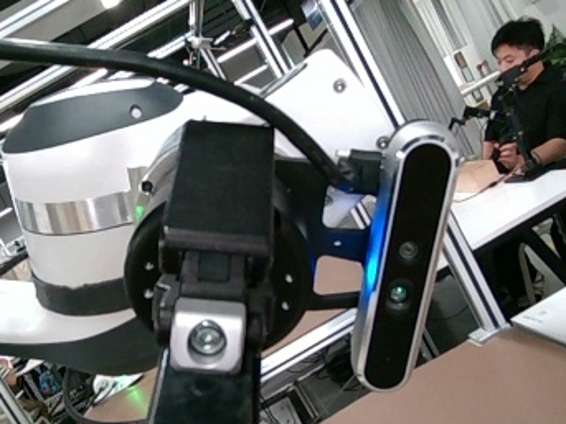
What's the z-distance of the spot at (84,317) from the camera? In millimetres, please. 307 millimetres
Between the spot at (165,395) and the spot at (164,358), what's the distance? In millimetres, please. 10 millimetres
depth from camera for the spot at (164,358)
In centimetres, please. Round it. 14 centimetres
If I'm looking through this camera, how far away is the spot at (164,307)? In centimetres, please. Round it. 14 centimetres
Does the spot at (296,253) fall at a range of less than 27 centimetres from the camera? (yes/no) yes
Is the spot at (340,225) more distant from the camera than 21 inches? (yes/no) no
